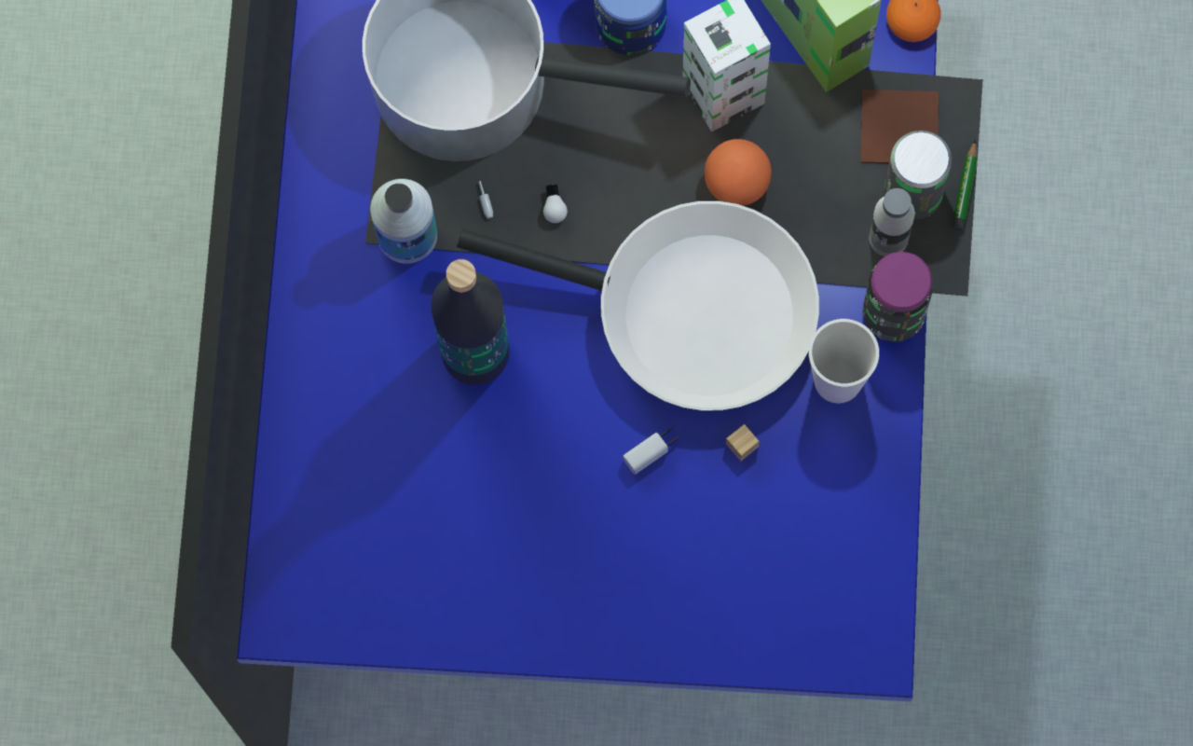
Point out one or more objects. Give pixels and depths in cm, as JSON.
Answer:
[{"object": "tile", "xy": [894, 119], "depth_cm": 377.5}, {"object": "bulb", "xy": [554, 205], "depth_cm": 373.1}]

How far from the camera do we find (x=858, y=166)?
3.765 meters

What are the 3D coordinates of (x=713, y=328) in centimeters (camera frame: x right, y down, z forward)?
(13.0, -4.9, 371.4)

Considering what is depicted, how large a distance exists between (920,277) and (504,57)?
55.8 centimetres

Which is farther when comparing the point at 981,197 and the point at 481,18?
the point at 981,197

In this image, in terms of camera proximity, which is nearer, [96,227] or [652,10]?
[652,10]

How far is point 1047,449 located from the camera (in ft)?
14.943

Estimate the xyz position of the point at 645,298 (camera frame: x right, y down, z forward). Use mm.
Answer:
(54, -83, 3724)

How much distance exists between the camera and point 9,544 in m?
4.542

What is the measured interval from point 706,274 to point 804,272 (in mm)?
113

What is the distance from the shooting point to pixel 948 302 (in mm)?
4611

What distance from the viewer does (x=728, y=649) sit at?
362.7 centimetres

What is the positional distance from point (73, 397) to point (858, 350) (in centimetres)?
137.6

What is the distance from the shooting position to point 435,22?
3.813 metres

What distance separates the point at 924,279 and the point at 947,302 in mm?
1022

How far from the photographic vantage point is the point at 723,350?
12.164 feet

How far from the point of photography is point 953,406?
15.002 feet
